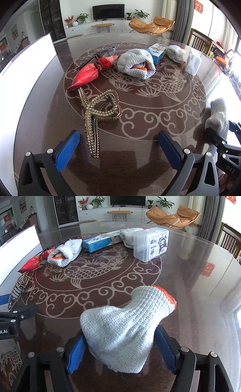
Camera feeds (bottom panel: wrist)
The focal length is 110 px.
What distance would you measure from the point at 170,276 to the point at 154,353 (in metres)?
0.139

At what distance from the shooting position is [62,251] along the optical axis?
182 millimetres

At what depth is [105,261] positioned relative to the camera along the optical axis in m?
0.214

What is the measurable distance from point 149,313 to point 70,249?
194 millimetres

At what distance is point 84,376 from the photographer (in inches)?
3.43

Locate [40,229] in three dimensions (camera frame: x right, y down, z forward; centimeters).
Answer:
(-305.4, -251.3, 284.3)

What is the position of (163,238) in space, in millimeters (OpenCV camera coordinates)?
(93, -121, 202)

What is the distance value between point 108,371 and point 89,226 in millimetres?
539

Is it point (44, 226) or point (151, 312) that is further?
point (44, 226)

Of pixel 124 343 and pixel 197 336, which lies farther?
pixel 197 336

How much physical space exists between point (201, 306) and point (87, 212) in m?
3.202

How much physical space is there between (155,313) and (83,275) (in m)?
0.146

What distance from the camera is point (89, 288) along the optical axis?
168 mm

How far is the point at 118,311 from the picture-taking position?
92 mm

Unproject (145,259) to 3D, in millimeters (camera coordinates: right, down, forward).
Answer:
(48, -68, 201)

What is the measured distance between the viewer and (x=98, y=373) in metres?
0.091

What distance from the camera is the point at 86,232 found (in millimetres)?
359

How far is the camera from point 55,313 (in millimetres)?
138

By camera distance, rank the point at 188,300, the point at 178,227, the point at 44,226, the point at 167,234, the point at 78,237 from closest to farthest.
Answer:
1. the point at 188,300
2. the point at 167,234
3. the point at 78,237
4. the point at 178,227
5. the point at 44,226

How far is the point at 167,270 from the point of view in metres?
0.196

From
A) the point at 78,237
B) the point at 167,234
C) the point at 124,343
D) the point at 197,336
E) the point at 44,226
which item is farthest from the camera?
the point at 44,226

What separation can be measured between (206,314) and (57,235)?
23.03 inches
